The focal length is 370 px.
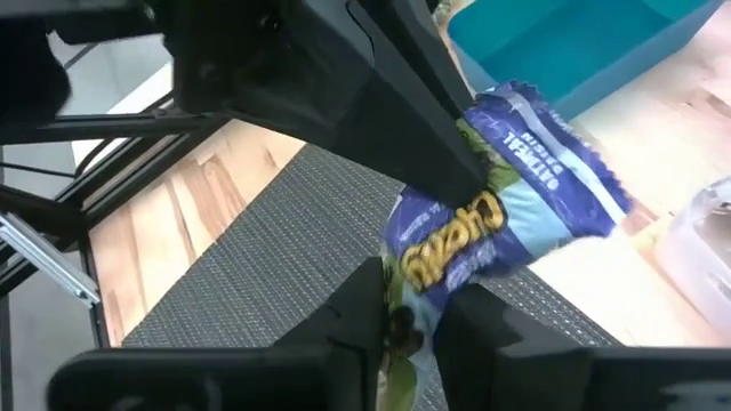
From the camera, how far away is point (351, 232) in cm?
36.6

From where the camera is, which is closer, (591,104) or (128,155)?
(591,104)

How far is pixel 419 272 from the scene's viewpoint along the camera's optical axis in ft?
0.289

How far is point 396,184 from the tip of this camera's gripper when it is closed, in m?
0.262

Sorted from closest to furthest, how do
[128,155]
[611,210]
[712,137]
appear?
[611,210] < [712,137] < [128,155]

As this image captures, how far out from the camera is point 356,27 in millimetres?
77

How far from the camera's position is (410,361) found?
0.091m

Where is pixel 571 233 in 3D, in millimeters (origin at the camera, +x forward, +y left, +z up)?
(78, -43, -5)

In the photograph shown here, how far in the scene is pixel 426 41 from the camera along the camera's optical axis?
0.274ft

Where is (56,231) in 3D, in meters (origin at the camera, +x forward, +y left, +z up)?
(0.464, 0.392, -0.029)

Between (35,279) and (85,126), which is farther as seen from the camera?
(35,279)

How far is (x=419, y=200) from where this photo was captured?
9.4cm

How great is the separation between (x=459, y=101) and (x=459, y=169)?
1.7 cm

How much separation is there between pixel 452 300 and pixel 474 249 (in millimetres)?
13

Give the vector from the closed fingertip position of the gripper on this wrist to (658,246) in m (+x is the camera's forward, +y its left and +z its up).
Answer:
(0.165, -0.207, -0.010)

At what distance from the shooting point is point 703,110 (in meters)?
0.298

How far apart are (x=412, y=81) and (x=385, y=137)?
1.3 centimetres

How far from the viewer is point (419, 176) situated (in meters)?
0.086

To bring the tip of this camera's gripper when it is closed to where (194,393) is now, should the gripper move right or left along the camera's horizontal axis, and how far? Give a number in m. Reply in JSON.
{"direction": "left", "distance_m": 0.028}

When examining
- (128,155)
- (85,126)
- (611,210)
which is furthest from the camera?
(128,155)

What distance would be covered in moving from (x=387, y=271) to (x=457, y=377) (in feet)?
0.098

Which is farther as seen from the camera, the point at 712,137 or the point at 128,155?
the point at 128,155

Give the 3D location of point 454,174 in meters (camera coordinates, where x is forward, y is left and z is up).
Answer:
(0.084, -0.020, 0.008)

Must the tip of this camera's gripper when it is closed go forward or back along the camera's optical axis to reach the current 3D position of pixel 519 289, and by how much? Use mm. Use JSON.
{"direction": "forward", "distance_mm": 191}

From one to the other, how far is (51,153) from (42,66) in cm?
54.0

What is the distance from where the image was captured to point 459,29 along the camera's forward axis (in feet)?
1.093

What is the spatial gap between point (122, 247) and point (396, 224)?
487 millimetres
